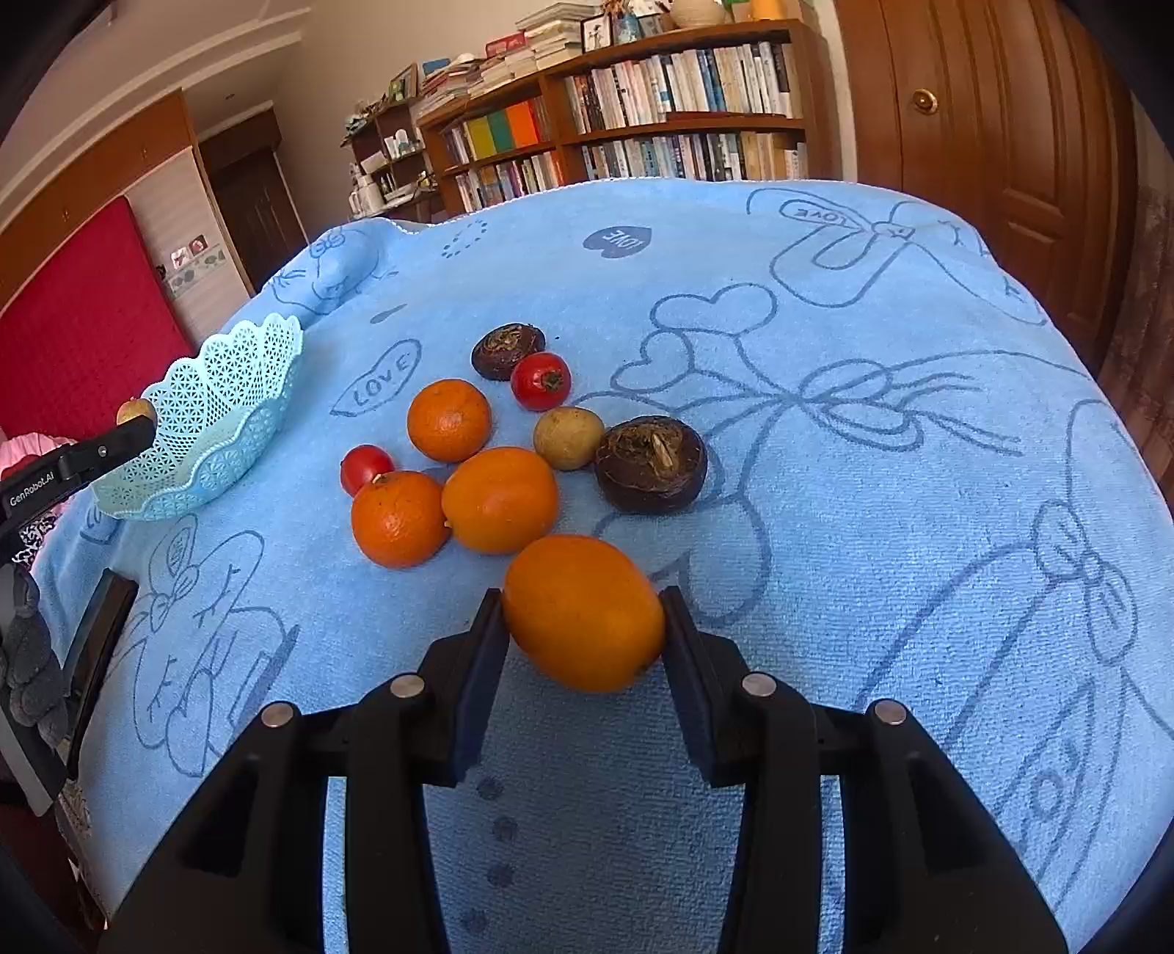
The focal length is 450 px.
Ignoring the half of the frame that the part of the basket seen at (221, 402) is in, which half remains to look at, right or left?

Right.

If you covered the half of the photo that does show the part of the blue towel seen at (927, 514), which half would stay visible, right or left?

Left.

